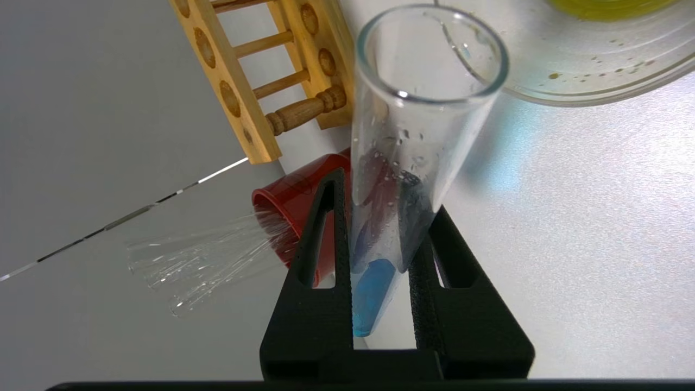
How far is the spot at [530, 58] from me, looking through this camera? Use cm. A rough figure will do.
I'd say 13 cm.
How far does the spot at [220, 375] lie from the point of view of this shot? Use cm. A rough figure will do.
It's about 42 cm away.
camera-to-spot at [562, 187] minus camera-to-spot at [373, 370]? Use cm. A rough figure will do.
Around 10 cm deeper.
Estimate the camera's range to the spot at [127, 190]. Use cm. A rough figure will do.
Maybe 36 cm.
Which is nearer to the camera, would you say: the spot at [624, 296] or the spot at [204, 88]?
Looks like the spot at [624, 296].
